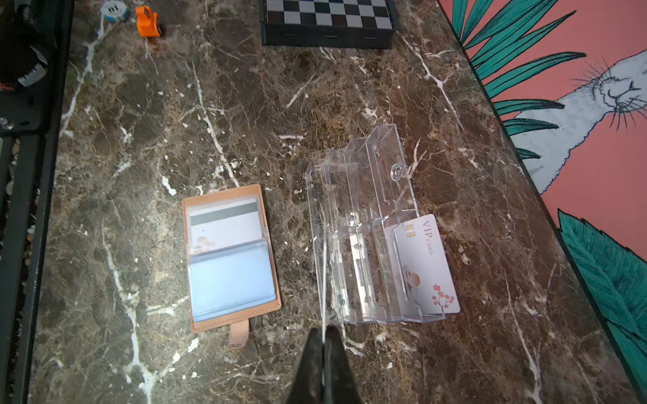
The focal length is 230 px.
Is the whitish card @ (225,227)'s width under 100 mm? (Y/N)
Y
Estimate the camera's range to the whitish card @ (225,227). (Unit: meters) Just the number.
0.298
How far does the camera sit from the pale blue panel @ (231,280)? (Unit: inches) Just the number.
10.8
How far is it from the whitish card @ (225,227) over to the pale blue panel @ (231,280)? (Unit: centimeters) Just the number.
6.4
